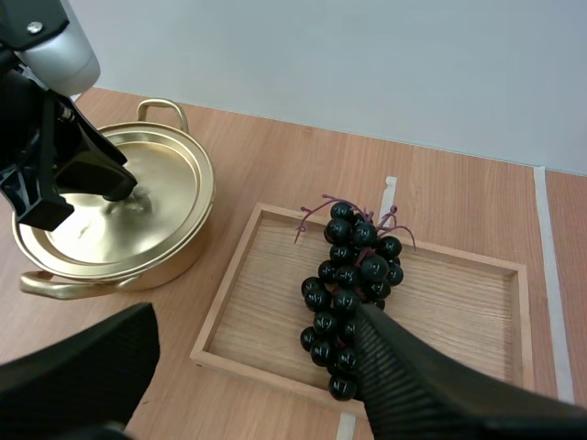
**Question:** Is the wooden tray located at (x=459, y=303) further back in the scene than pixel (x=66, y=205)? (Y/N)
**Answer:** Y

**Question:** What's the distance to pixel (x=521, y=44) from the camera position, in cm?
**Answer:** Around 30.7 cm.

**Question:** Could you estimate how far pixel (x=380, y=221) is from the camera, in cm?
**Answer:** I'd say 37.5 cm.

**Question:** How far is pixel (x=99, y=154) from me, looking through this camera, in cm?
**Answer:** 25.4 cm, roughly.

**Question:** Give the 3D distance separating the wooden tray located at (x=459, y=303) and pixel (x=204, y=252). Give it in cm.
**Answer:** Estimated: 24.6 cm.

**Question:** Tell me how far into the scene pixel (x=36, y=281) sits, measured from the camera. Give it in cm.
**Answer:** 24.7 cm or so.

